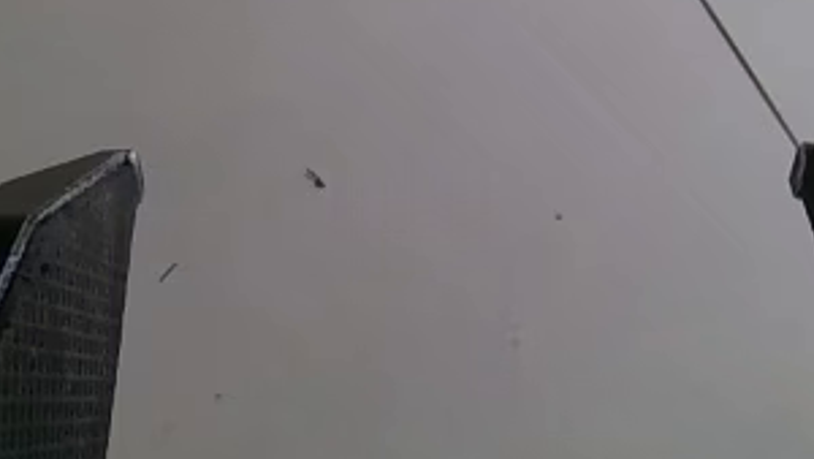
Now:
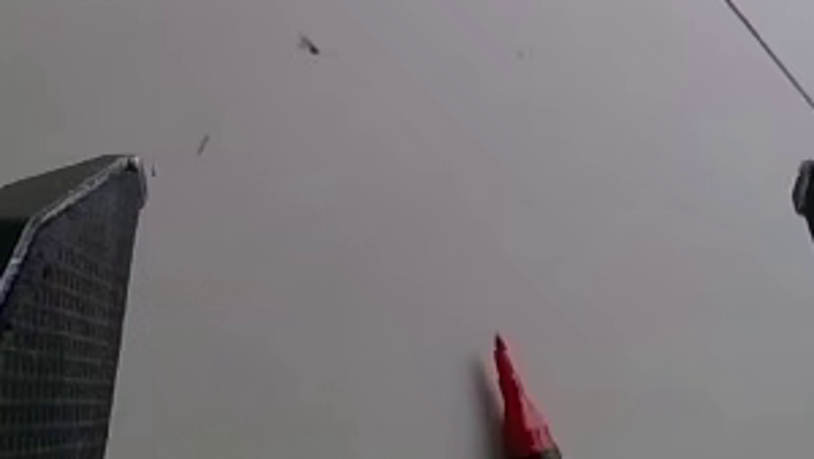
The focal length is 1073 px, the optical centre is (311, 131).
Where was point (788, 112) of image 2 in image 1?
out of view
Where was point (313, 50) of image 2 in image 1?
[318, 183]
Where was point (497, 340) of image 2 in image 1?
out of view
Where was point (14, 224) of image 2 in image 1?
on the gripper
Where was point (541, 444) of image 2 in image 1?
out of view
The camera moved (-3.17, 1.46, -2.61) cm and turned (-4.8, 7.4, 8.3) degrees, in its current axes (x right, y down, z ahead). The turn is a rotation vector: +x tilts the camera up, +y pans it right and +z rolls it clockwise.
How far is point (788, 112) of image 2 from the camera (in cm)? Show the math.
In image 1: out of view, so can't triangulate
Depth ≈ 36.7 cm
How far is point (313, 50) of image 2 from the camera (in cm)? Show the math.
In image 1: (318, 183)
Lens distortion: small
Without the rotation = (318, 183) rotated by (4.8, -7.4, -8.3) degrees = (180, 102)
Shift in x = 180 - 313 = -133 px
Pixels from centre = 180 - 311 = -131 px
Depth = (focal length * move right - pixels from centre * move ahead) / shift = (1073 * (-3.17) - (-131) * (-2.61)) / (-133) = (-3401.41 - 341.91) / (-133) = -3743.32 / (-133) = 28.1 cm
